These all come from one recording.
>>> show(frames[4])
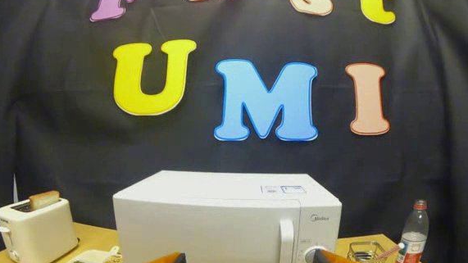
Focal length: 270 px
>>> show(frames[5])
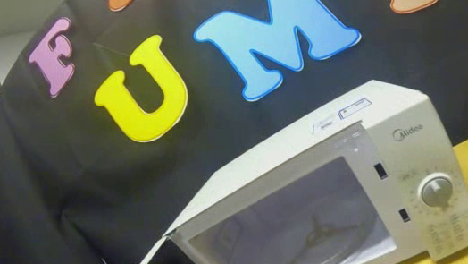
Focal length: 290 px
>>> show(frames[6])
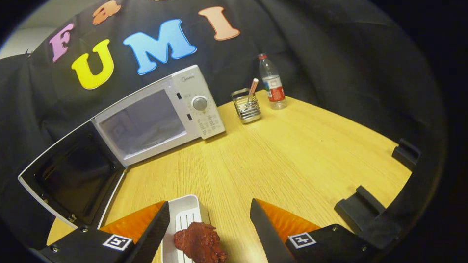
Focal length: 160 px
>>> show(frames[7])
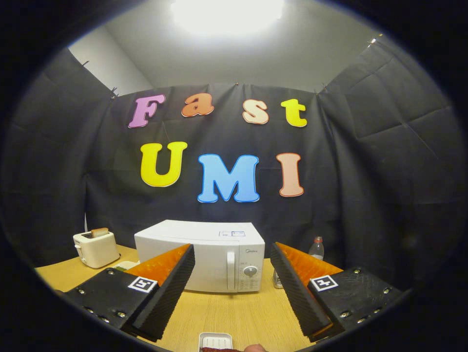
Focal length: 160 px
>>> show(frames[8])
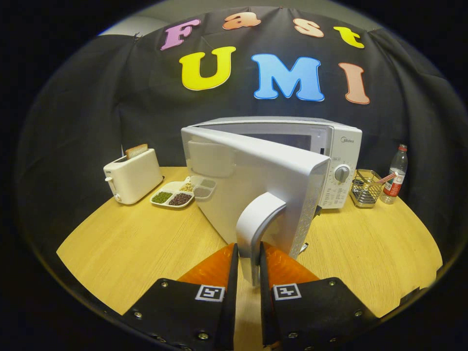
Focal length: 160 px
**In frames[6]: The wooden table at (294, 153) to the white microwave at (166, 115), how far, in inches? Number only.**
14.6

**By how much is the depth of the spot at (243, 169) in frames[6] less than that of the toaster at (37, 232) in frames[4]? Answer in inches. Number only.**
5.7

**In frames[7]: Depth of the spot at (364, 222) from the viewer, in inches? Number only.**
22.5

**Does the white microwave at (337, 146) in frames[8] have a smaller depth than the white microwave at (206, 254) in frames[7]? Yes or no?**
Yes

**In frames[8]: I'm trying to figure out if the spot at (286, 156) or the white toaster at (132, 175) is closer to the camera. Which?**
spot at (286, 156)

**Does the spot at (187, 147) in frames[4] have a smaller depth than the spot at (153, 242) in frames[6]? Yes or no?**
No

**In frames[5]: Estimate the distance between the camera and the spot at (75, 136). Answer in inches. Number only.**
37.6

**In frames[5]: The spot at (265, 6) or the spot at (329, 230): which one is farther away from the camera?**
spot at (265, 6)

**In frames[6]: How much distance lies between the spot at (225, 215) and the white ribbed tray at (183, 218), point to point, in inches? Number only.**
2.9

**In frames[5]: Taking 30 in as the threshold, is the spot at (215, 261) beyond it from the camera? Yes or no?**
No

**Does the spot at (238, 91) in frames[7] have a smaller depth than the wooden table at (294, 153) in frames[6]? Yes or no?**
No

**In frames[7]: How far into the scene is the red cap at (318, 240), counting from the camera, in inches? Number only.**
17.7

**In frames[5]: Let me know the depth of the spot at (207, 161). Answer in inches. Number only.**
33.2

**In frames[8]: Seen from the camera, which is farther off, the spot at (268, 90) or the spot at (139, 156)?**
spot at (268, 90)

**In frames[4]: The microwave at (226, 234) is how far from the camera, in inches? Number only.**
16.2

